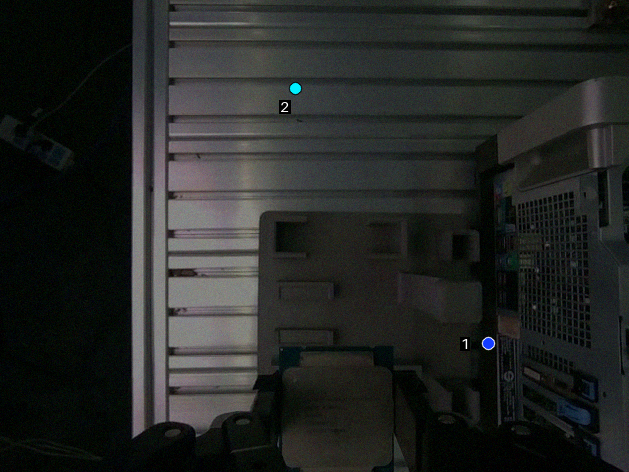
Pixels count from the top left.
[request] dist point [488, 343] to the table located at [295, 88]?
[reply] ~32.9 centimeters
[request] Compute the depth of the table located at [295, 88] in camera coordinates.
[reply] ~40.7 centimeters
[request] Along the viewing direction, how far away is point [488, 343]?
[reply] ~38.9 centimeters
